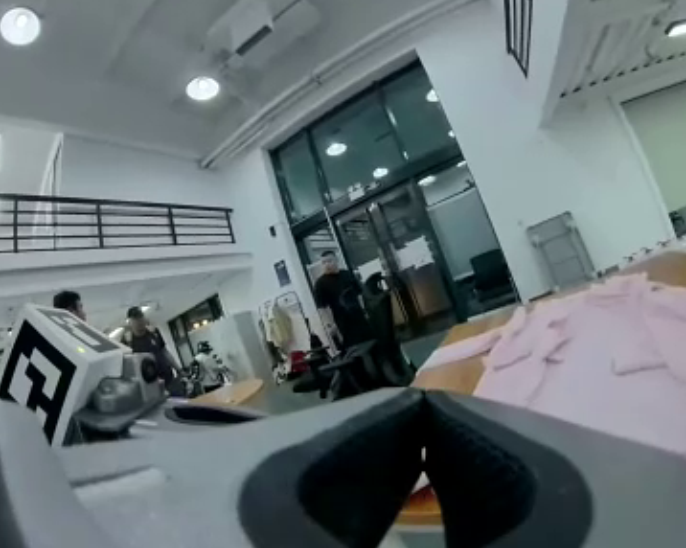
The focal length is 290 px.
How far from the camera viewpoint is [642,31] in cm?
130.6

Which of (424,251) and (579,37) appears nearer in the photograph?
(579,37)

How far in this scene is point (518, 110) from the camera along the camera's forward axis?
313.3 centimetres

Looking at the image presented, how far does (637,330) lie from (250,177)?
6583mm

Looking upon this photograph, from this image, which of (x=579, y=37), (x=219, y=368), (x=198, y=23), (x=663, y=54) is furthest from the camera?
(x=219, y=368)

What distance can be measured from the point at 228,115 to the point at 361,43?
3.437 m

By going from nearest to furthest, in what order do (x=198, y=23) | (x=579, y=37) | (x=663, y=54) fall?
(x=579, y=37)
(x=663, y=54)
(x=198, y=23)

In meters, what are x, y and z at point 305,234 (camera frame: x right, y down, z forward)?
(-0.745, -0.762, 5.791)

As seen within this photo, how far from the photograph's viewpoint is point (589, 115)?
2603 millimetres

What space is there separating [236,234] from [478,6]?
6336 millimetres

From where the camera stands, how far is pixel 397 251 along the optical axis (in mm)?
4753

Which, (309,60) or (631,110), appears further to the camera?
(309,60)

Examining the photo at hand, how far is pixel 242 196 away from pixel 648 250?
7.282m

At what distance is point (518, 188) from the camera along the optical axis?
3.313m

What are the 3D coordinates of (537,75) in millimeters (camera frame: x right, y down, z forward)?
(1958, -2158, 2189)

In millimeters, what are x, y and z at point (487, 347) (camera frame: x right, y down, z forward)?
(410, 226, 761)

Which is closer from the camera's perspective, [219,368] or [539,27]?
[539,27]

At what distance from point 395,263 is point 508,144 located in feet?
8.534

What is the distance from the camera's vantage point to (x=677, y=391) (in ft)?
0.674

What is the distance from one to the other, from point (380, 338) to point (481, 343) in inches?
42.87

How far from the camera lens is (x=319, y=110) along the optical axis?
507.6 centimetres

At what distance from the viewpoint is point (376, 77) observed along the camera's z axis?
4451mm

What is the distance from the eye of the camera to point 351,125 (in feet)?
16.617
